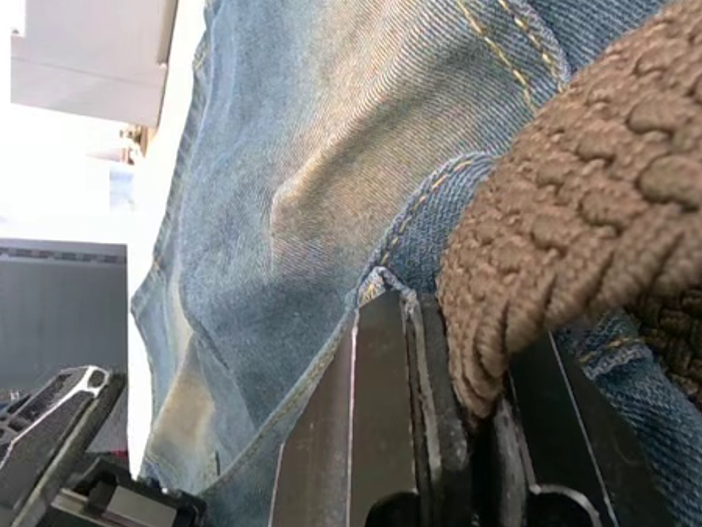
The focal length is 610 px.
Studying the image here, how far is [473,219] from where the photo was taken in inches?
3.12

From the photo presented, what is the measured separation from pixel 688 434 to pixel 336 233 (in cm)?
8.5

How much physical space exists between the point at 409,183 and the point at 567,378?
0.199ft

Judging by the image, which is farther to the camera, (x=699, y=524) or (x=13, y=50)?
(x=13, y=50)

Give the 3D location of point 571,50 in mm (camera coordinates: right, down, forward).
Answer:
(33, -32, 89)

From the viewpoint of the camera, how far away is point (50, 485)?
5.59 inches

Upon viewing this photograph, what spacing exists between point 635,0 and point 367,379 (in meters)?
0.064

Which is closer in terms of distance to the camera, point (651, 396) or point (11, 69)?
point (651, 396)

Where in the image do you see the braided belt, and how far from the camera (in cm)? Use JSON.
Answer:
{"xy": [657, 195], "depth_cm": 5.3}

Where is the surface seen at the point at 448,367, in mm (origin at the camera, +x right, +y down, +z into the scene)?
(11, 12, 70)

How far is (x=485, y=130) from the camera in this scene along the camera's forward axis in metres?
0.103

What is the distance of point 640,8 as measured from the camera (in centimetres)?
8.1

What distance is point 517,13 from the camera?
9.7cm

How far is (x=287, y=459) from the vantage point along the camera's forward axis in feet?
0.208

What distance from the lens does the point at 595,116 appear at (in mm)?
61

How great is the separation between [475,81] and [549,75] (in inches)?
0.68

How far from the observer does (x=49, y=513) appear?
151 mm

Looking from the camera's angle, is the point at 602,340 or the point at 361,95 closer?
the point at 602,340
